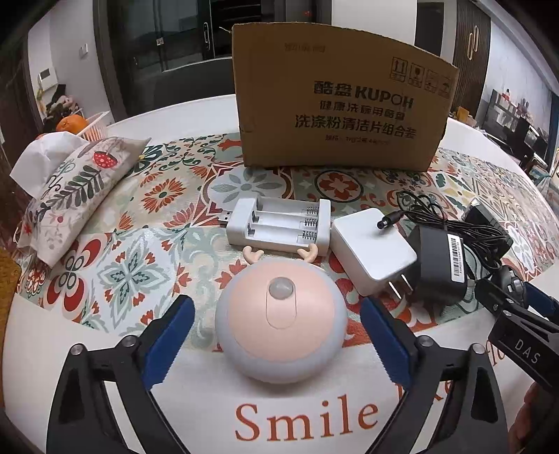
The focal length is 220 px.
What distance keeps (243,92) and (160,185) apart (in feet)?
0.455

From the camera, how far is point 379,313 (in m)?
0.086

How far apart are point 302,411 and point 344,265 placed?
0.316 ft

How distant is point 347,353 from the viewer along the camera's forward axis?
0.107m

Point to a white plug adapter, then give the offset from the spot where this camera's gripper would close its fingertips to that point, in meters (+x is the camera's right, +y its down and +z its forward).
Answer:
[372, 248], offset (0.060, -0.028, -0.005)

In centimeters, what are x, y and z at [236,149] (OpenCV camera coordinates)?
(-5.1, -11.0, 25.1)

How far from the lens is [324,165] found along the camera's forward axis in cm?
21.9

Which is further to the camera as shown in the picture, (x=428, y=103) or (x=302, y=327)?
(x=428, y=103)

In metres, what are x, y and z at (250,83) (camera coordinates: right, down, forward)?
(-0.021, -0.123, 0.140)

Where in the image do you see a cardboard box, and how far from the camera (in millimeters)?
[342, 112], 165 millimeters

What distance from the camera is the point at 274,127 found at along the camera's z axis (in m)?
0.174

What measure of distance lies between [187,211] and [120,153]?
156 mm

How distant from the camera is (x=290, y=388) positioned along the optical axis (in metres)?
0.096

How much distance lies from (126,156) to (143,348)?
0.268 meters

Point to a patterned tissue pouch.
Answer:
(70, 196)

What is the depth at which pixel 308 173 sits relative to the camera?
215 mm

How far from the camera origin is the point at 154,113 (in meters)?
0.443

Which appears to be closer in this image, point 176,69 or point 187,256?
point 187,256

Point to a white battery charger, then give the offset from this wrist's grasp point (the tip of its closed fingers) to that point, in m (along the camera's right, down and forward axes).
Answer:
(280, 227), offset (0.002, -0.042, 0.029)

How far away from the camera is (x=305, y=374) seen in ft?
0.278

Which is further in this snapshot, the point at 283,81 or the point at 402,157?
the point at 402,157
